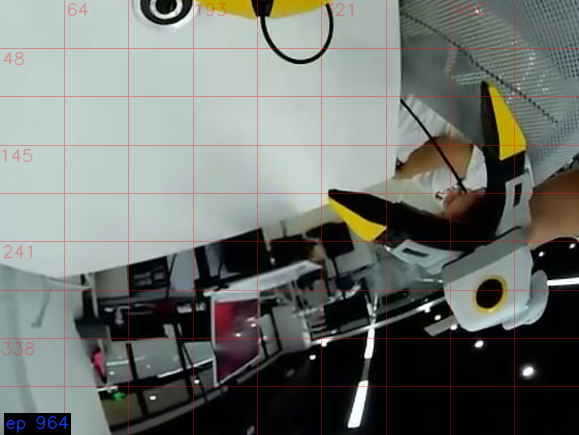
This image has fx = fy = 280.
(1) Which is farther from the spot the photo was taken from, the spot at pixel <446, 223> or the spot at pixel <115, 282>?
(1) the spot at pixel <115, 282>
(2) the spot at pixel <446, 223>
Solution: 1
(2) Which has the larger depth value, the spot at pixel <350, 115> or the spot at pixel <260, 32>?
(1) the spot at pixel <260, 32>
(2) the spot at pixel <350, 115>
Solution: 2
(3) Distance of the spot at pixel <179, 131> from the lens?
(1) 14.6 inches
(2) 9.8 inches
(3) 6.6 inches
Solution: 2
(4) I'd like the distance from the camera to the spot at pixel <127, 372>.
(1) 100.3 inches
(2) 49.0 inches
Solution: 1
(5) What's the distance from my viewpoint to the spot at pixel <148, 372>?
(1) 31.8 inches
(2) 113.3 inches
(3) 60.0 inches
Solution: 2
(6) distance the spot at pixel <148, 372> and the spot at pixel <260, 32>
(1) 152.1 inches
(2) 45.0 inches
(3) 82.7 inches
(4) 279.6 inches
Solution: 1
